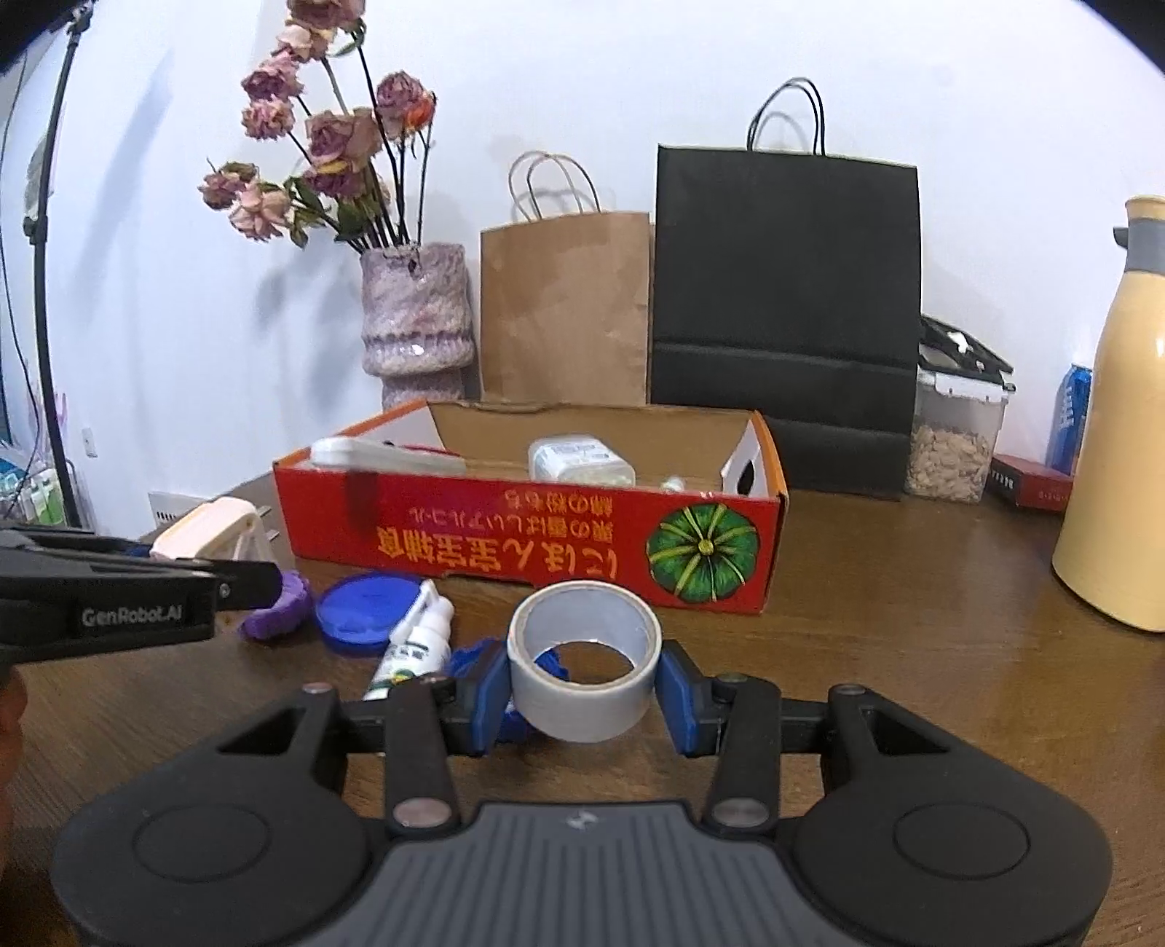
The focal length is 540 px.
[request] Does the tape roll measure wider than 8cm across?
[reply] No.
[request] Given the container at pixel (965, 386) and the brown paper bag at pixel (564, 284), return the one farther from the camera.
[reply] The brown paper bag.
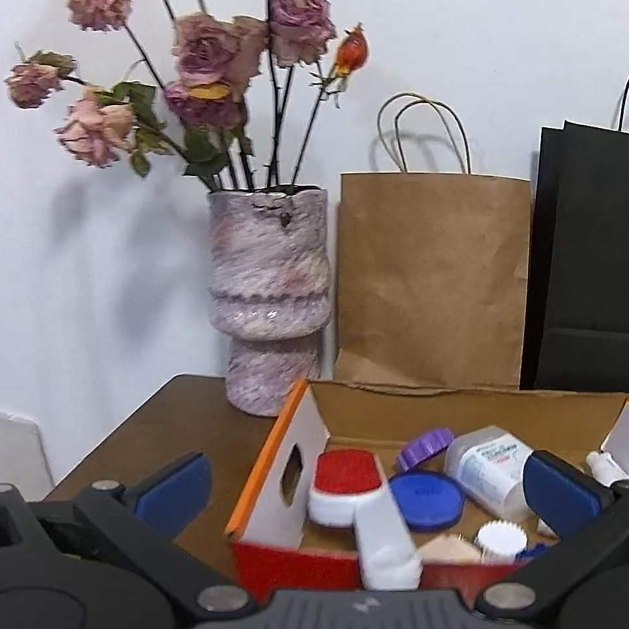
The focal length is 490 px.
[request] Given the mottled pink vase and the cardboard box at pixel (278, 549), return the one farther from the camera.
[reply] The mottled pink vase.
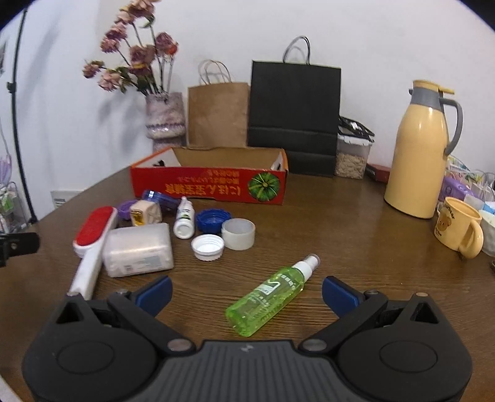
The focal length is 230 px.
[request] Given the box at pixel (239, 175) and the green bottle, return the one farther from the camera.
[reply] The box.
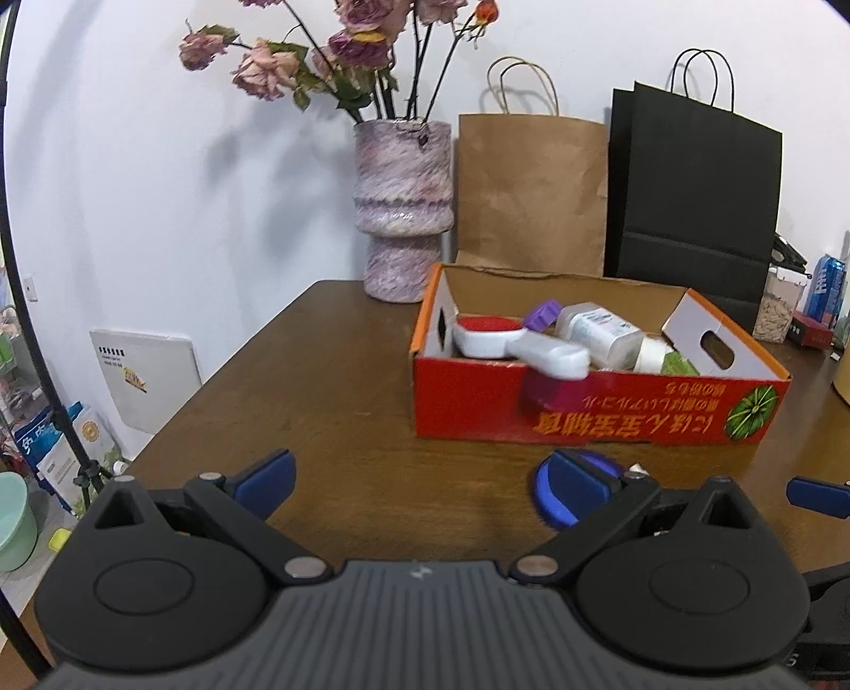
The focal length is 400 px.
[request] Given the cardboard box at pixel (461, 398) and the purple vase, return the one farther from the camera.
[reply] The purple vase.
